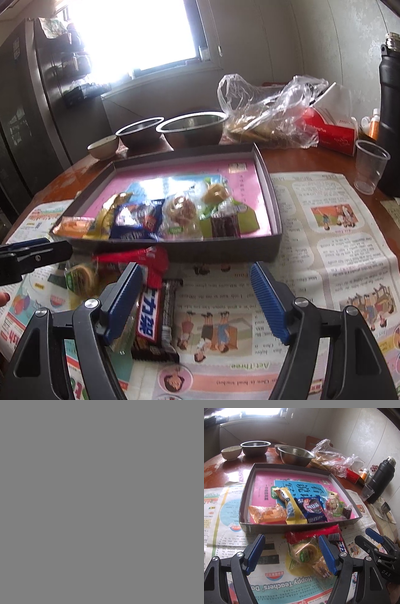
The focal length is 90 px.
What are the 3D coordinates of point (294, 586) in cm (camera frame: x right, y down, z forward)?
(-0.8, 13.1, 11.0)

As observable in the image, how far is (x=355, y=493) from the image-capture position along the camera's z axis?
1.327ft

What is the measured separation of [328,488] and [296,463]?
16.2 cm

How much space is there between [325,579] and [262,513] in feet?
0.536

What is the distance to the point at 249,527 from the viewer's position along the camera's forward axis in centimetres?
12.5

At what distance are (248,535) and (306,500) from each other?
14.1 cm

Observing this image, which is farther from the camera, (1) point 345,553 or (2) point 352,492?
(2) point 352,492

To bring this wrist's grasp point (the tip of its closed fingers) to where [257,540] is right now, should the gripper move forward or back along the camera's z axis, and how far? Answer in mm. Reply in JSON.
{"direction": "back", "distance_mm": 37}

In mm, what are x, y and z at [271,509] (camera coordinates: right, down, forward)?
(-50, 5, 149)

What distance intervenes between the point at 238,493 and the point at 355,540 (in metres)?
0.289

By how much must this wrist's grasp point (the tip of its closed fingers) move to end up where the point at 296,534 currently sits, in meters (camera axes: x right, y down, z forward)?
(0.004, 0.008, 0.031)

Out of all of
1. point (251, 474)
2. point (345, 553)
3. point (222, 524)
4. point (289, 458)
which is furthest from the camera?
point (289, 458)

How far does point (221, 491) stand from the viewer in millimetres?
185

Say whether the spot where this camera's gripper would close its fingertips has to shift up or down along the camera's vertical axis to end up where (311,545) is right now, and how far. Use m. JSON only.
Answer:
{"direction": "down", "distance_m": 0.019}

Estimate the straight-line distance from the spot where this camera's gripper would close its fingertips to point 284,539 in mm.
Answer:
47

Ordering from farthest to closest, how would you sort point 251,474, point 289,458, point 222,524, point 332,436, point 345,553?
point 332,436 > point 289,458 > point 251,474 > point 222,524 > point 345,553

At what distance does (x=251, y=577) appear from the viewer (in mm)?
97

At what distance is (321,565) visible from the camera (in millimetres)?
128

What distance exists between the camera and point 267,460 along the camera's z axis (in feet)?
1.240

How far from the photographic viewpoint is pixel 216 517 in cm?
13.5

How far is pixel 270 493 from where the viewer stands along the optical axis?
0.221 meters

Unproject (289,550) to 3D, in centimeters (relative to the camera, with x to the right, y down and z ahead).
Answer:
(-1.8, 7.2, 13.6)

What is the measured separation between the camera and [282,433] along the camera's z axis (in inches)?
37.49

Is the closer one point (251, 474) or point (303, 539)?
point (303, 539)

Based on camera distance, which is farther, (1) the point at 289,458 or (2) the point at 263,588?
(1) the point at 289,458

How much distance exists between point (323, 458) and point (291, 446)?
0.562ft

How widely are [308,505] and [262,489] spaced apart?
4.89 inches
